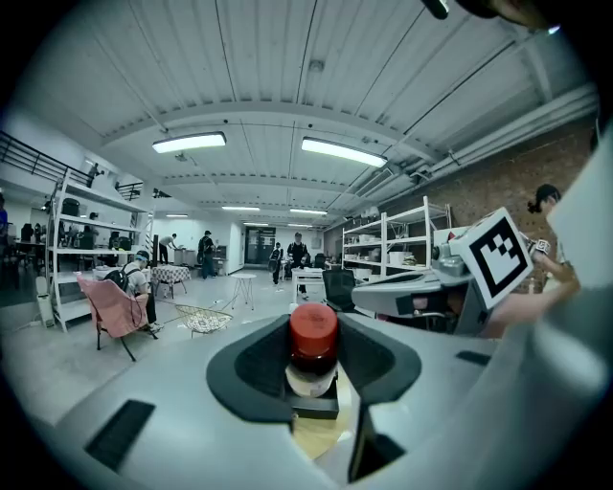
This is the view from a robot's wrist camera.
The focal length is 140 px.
Q1. Is the point at (412, 304) more in the foreground than the point at (261, 295)? Reply YES or NO.
A1. YES

Q2. what depth is the point at (369, 193) at
Round it.
A2. about 3.3 m

Q3. Find the distance between the point at (291, 300) and the point at (216, 189). Round it.
A3. about 3.7 m

Q4. how far away is the point at (330, 302) from the camera in this shot
Round it.
A4. about 1.5 m

Q5. If I'm looking through this camera, how far away is the point at (216, 189)? Round it.
A5. about 3.7 m

